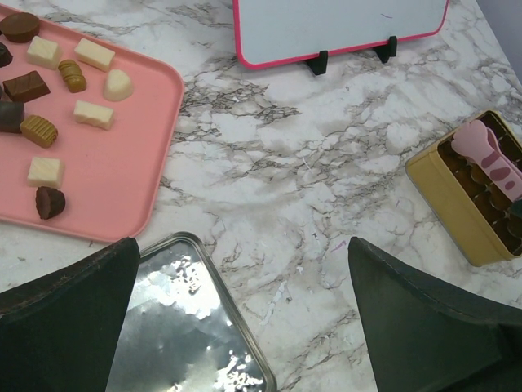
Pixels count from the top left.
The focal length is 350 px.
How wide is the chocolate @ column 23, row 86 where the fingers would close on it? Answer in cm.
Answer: ~2.4 cm
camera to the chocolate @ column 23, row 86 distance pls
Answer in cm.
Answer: ~33.8 cm
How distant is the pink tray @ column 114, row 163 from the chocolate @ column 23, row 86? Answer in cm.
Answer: ~11.0 cm
